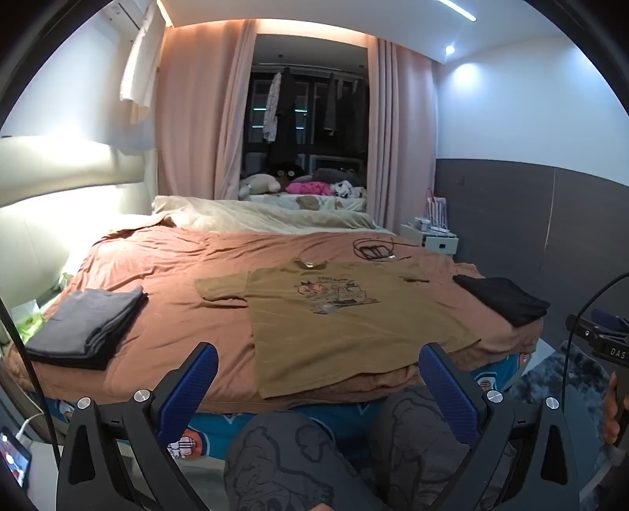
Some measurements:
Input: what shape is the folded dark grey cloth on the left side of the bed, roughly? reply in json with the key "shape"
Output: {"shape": "rectangular"}
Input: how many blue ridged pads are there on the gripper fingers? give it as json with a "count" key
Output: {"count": 2}
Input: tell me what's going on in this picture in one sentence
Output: a gripper with two black fingers faces a bed where a brown t-shirt is laid out flat between folded dark clothes, with pink curtains and a window behind.
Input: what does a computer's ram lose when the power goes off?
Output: the data stored in it
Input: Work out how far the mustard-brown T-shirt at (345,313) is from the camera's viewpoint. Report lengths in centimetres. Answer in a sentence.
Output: The camera is separated from the mustard-brown T-shirt at (345,313) by 56.7 cm.
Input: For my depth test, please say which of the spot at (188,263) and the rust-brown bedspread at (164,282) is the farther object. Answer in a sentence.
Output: Of the spot at (188,263) and the rust-brown bedspread at (164,282), the one with the larger depth is the spot at (188,263).
